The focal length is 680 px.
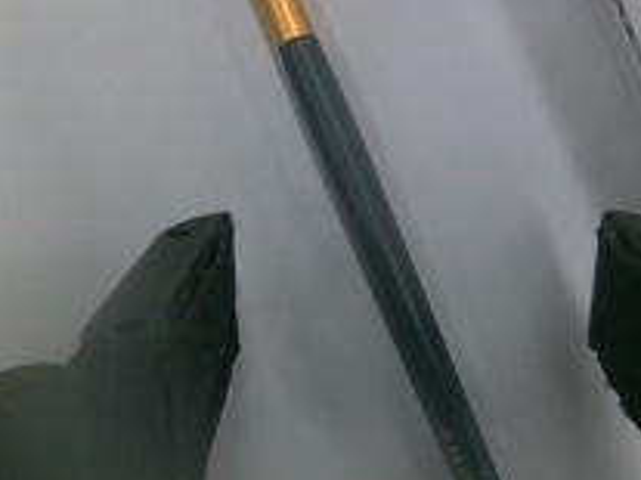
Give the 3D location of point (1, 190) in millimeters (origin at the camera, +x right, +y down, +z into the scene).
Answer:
(-57, -9, 123)

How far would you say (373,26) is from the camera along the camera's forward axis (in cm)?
12.4

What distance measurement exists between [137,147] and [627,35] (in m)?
0.09

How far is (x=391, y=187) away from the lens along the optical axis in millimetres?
122

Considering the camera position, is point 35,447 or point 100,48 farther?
point 100,48

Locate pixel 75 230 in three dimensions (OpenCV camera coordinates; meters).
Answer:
(-0.043, -0.002, 0.122)

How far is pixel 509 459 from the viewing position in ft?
0.38

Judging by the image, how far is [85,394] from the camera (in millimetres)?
64

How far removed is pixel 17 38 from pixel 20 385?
0.276 ft

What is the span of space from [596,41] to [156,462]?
106mm

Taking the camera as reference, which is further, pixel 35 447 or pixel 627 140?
pixel 627 140

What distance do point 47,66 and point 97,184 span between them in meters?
0.02

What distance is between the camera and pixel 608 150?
0.398ft

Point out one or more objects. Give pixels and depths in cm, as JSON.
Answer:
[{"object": "pencil", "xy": [366, 174], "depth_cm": 11.6}]

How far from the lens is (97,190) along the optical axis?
12.3 centimetres

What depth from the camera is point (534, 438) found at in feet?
0.38

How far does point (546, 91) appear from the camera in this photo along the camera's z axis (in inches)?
4.83

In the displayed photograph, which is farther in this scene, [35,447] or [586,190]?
[586,190]
